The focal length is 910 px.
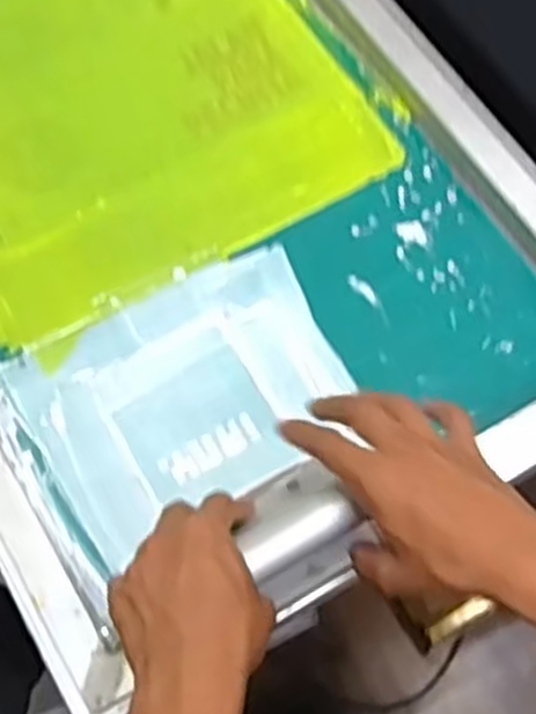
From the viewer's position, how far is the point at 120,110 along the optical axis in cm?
76.5

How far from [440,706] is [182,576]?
3.416 feet

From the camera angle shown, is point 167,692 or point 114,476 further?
point 114,476

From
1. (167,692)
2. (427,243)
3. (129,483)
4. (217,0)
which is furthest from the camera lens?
(217,0)

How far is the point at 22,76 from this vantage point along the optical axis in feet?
2.586

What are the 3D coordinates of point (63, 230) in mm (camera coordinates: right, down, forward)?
(-156, -94, 719)

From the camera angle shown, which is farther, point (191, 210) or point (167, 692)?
point (191, 210)

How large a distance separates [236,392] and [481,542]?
0.865 feet

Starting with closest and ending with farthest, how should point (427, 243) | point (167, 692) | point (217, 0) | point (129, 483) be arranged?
1. point (167, 692)
2. point (129, 483)
3. point (427, 243)
4. point (217, 0)

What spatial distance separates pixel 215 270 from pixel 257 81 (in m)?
0.181

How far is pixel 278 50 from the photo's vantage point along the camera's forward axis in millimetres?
787

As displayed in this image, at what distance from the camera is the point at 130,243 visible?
27.96 inches

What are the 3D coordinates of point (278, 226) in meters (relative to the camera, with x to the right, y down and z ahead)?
(0.008, -0.097, 0.704)

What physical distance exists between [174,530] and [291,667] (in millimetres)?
885

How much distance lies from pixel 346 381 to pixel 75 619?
245 mm

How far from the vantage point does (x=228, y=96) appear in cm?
76.6

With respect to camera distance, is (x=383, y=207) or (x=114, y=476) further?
(x=383, y=207)

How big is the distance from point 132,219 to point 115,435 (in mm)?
183

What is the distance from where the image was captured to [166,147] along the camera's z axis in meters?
0.748

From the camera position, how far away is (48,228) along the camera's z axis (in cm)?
71.9

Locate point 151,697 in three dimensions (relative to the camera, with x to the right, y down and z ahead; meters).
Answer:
(-0.053, 0.154, 0.397)

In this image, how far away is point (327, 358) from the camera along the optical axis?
652 millimetres

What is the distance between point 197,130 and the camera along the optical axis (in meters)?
0.752
